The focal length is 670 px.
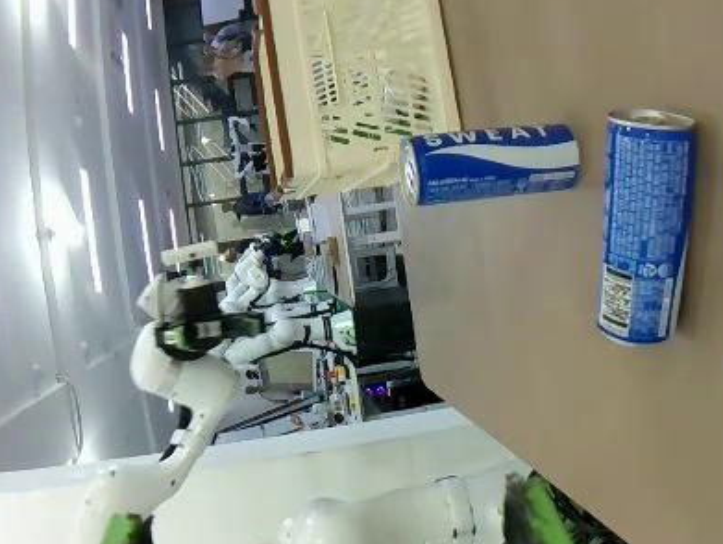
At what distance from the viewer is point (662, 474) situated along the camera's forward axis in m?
0.42

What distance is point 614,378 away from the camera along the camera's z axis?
0.48 m

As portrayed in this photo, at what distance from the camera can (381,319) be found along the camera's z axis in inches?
137.33

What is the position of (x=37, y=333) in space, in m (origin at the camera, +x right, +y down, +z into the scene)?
(-1.942, 0.349, 3.637)

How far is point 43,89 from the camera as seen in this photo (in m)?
4.10

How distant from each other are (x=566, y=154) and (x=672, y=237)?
0.15 metres

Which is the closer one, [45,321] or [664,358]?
[664,358]

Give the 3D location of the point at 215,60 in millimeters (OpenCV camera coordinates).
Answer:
(-1309, -1941, 5726)

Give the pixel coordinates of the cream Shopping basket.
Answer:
[355,73]

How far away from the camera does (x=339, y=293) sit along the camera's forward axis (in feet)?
11.41

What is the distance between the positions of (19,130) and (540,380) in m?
3.95

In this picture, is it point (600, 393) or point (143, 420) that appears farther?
point (143, 420)

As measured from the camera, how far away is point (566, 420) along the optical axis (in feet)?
1.88

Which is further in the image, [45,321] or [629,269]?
[45,321]

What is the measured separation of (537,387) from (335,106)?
366 millimetres

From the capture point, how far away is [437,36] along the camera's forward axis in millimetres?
726

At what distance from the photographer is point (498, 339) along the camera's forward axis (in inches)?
28.69

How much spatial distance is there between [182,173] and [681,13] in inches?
236.51
